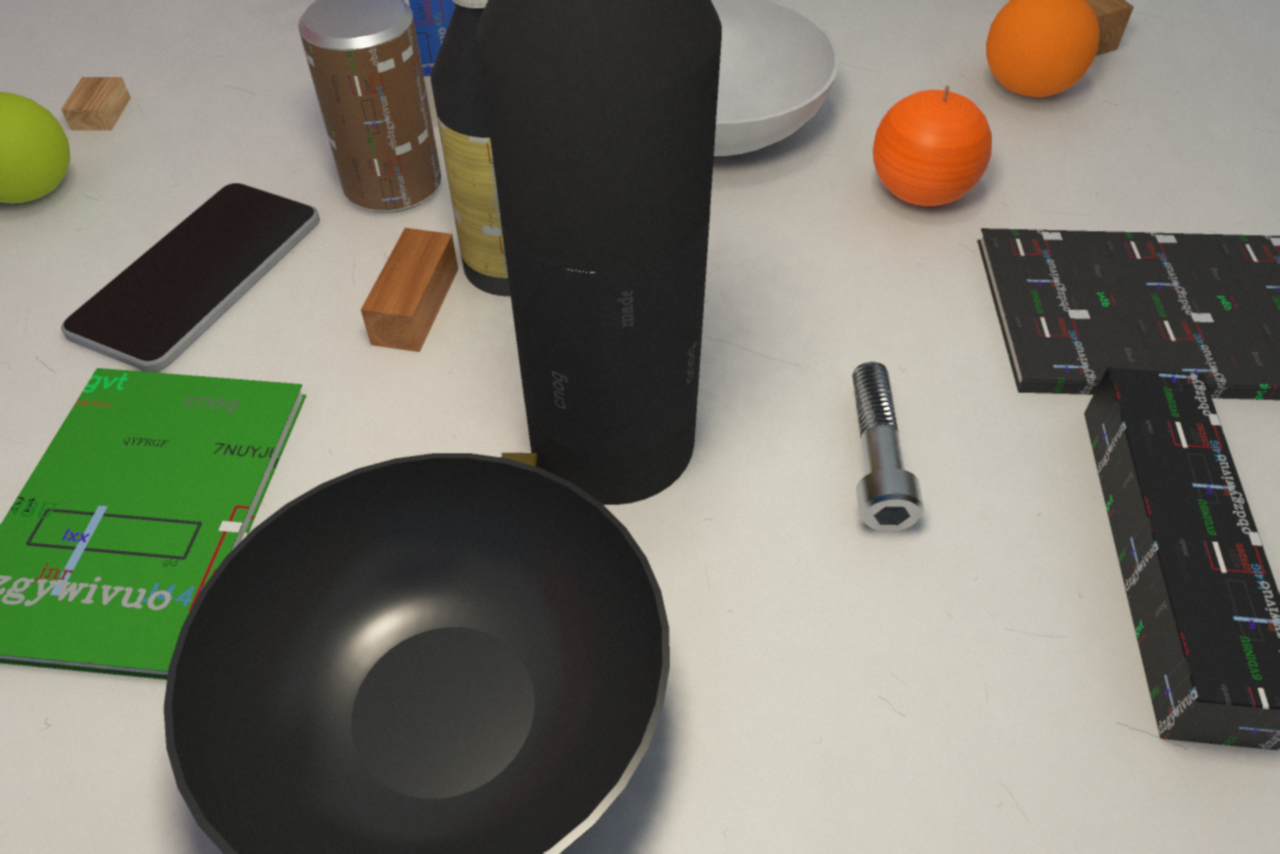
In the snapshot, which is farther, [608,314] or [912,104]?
[912,104]

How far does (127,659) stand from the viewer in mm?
447

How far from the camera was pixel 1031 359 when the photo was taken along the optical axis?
1.854 feet

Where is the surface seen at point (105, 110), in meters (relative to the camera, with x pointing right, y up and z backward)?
(-0.378, 0.224, -0.715)

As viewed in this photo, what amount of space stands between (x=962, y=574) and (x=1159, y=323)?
0.713 ft

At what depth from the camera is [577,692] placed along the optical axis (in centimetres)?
43.8

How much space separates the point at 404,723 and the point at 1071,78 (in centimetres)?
62.3

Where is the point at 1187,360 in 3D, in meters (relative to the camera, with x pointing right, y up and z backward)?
(0.305, 0.037, -0.565)

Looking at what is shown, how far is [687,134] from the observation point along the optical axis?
362mm

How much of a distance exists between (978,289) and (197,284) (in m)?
0.472

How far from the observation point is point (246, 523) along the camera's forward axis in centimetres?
50.2

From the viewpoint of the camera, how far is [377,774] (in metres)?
0.420

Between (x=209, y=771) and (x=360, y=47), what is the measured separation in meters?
0.394

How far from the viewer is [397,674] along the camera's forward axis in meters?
0.449

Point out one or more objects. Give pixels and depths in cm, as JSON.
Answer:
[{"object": "block", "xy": [410, 290], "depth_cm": 57.5}, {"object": "can", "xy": [373, 100], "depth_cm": 59.8}]

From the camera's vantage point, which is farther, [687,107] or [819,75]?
[819,75]

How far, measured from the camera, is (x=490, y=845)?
15.37 inches

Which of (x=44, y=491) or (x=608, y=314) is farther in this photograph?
(x=44, y=491)
